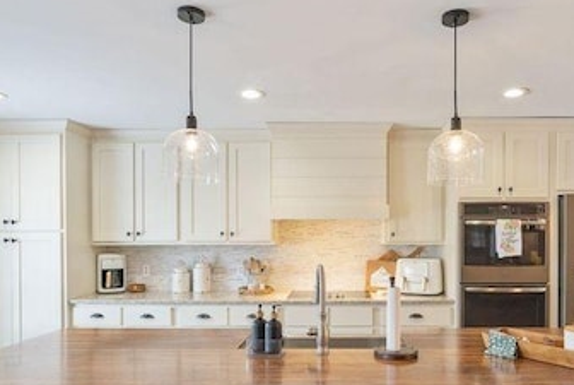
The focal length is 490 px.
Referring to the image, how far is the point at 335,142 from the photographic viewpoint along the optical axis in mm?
3957

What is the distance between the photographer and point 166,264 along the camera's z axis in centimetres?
453

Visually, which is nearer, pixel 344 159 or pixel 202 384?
pixel 202 384

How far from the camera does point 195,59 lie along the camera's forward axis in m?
2.59

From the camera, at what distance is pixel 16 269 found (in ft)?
13.1

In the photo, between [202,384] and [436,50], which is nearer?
[202,384]

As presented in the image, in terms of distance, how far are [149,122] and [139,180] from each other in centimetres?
54

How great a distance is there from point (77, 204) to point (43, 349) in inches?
83.3

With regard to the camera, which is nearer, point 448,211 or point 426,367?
point 426,367

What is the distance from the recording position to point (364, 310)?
3.67m

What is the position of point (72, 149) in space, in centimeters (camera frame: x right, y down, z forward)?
(-171, -33, 410)

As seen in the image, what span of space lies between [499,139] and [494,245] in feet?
2.69

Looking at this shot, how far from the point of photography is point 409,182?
4.00 meters

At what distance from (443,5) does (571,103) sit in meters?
1.87

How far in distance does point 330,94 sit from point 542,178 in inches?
71.3

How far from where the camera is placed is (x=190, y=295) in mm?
4269

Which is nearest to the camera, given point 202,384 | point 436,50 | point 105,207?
point 202,384

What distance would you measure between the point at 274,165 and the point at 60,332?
6.59ft

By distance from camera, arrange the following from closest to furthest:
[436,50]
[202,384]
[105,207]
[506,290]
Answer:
[202,384]
[436,50]
[506,290]
[105,207]

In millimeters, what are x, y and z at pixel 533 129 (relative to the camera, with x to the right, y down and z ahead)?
(1908, -482, 3642)

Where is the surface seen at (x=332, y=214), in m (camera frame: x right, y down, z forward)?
(0.38, 0.19, 3.93)

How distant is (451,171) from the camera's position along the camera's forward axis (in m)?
2.14

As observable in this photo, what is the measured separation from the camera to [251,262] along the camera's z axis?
14.3ft
